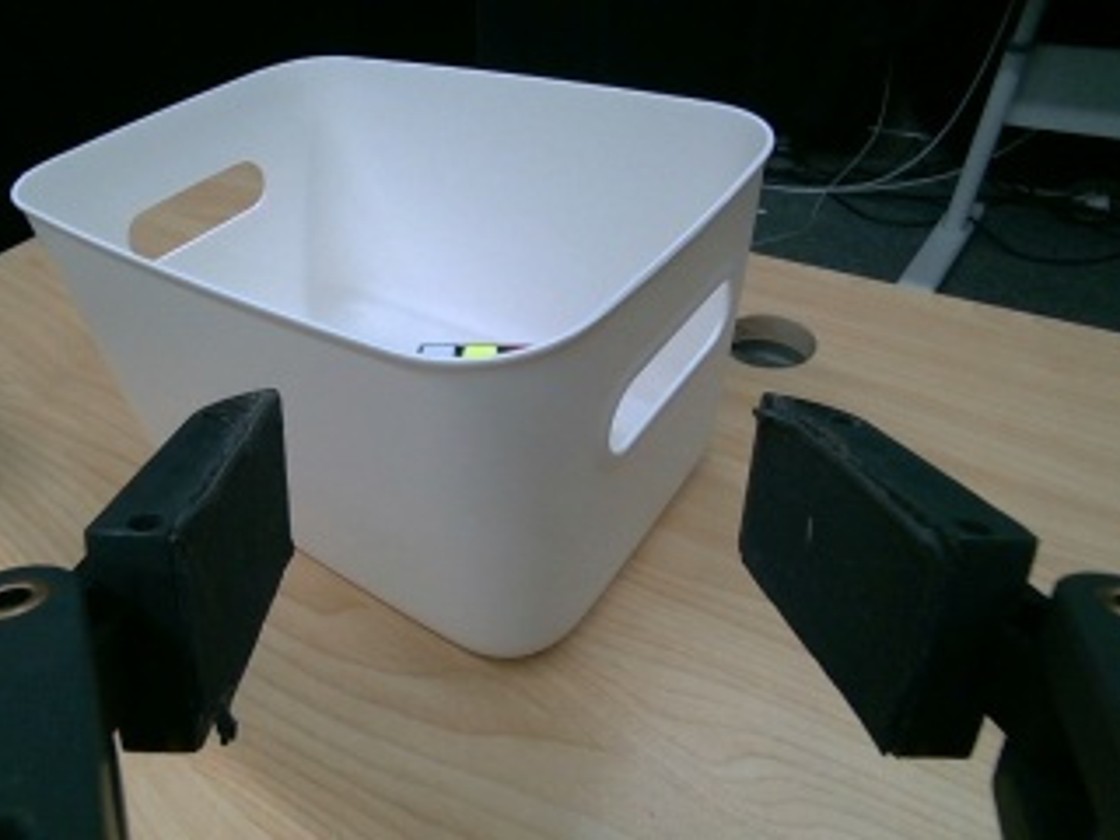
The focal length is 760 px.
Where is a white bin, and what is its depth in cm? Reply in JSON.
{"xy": [495, 204], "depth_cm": 37.2}
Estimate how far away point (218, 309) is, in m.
0.223
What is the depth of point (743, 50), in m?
1.817
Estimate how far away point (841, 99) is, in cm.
178.2
